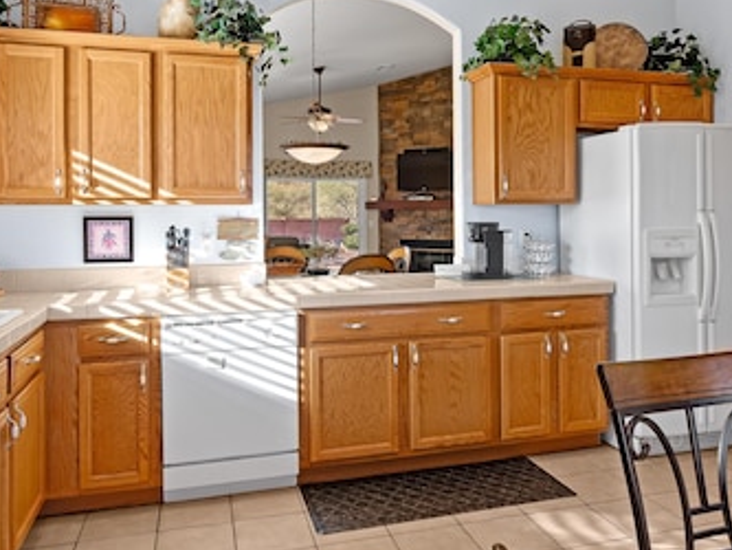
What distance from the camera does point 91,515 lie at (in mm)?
3151

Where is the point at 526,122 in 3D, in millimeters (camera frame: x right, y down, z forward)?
(901, -860, 3838)

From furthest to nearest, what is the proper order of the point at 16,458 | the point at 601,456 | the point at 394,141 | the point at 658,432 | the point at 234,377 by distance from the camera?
1. the point at 394,141
2. the point at 601,456
3. the point at 234,377
4. the point at 16,458
5. the point at 658,432

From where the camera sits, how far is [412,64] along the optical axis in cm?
876

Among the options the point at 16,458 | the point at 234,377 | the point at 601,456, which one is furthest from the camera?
the point at 601,456

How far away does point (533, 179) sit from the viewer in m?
3.90

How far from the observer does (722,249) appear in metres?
3.70

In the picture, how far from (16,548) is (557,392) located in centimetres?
253

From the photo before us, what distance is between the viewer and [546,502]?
126 inches

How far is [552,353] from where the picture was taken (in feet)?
12.1

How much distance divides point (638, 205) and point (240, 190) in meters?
2.05

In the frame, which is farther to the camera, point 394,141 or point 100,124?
point 394,141

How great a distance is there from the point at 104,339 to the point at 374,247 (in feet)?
24.1

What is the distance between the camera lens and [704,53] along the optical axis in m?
4.17

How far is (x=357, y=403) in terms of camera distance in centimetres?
340

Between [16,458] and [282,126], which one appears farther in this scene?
[282,126]

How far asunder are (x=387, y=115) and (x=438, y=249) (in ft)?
8.17

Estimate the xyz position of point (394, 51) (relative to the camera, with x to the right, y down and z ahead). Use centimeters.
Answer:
(33, -257, 783)

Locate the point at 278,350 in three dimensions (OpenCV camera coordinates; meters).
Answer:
(-0.40, 0.34, 3.25)

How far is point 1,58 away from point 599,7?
3.39 metres

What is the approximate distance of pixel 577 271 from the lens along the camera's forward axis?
410 cm

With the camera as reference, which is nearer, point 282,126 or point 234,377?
point 234,377

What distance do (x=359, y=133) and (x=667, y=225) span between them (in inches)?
284
